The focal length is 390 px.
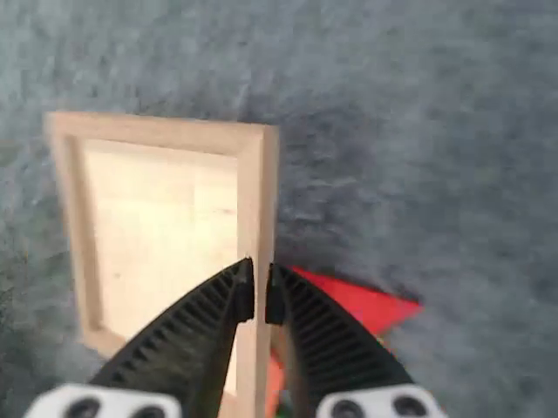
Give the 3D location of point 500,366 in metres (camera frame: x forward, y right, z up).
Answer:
(0.203, 0.116, -0.083)

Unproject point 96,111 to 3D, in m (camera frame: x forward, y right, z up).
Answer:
(0.227, -0.102, 0.053)

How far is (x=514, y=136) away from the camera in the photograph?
0.669 feet

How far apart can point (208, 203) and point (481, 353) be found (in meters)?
0.16

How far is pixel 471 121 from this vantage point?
20.6cm

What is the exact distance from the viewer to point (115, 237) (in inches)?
7.81

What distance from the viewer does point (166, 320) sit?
96mm

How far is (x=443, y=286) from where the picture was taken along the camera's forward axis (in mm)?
207

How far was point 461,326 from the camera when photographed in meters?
0.21

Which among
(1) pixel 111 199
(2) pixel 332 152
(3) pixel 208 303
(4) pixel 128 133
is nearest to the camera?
(3) pixel 208 303

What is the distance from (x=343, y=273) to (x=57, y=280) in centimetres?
15.8

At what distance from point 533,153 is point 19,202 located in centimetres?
28.2

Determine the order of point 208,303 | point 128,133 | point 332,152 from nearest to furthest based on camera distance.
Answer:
point 208,303, point 128,133, point 332,152

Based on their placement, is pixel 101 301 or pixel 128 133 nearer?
pixel 128 133

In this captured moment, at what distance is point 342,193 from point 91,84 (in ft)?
0.51

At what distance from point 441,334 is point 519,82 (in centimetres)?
13.7

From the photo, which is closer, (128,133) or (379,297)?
(128,133)

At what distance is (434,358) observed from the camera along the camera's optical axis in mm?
207

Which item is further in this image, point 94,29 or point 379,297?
point 94,29

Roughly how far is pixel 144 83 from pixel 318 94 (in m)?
0.10

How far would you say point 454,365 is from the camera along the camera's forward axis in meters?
0.21

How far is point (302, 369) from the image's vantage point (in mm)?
84

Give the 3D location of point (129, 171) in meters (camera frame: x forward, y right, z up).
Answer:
(0.183, -0.067, 0.015)
